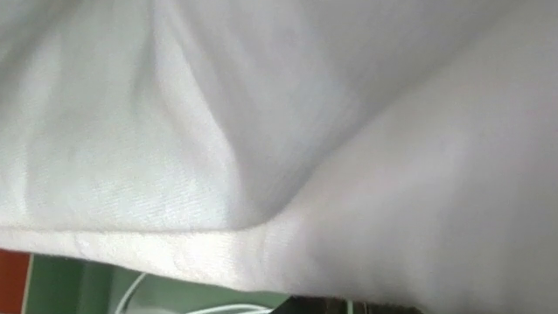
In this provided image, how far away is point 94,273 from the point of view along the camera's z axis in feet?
0.981

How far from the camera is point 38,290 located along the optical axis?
0.828ft

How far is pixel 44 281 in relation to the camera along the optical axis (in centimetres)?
25.5

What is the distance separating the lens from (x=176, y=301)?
29.6 cm

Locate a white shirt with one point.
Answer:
(387, 82)

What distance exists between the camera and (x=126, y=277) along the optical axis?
300 millimetres

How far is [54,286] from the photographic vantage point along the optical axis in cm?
26.7
